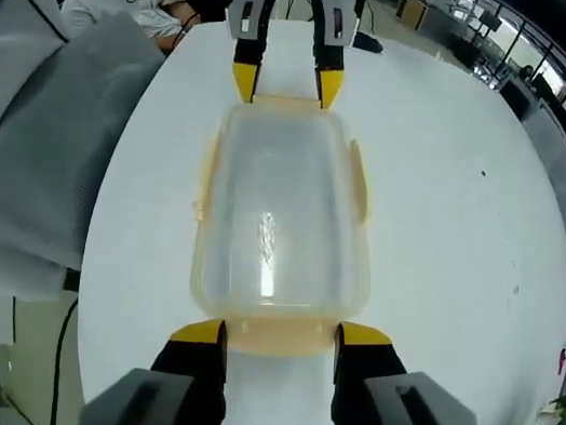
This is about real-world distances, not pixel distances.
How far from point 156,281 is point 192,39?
1.708ft

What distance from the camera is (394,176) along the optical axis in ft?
0.84

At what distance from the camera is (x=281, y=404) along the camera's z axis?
0.15m

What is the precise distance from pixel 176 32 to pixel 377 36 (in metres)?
0.67

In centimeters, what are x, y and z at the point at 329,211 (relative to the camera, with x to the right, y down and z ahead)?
(4.6, -0.1, 21.8)

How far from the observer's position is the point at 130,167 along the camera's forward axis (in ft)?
0.77

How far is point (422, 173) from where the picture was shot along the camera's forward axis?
0.27 metres

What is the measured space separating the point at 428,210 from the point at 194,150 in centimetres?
29.4

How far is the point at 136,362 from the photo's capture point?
149 mm

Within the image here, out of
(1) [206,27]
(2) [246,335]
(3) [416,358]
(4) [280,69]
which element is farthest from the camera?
(1) [206,27]

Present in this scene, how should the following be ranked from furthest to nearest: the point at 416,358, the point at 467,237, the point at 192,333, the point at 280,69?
the point at 280,69 > the point at 467,237 > the point at 416,358 > the point at 192,333

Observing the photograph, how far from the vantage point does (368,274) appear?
0.676ft

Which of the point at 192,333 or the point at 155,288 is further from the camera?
the point at 155,288

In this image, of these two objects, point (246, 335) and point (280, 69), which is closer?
point (246, 335)

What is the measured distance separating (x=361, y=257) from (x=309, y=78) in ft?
0.94

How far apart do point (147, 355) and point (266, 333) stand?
0.14m

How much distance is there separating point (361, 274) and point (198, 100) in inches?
12.25

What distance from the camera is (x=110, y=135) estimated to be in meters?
0.27

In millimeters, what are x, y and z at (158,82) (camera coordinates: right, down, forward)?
(-218, -229, 308)

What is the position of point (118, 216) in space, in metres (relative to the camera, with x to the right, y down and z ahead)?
(-0.185, 0.005, 0.208)

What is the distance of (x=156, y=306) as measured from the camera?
0.579 feet

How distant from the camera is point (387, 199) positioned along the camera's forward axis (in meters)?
0.24

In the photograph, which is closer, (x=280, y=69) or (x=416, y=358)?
(x=416, y=358)
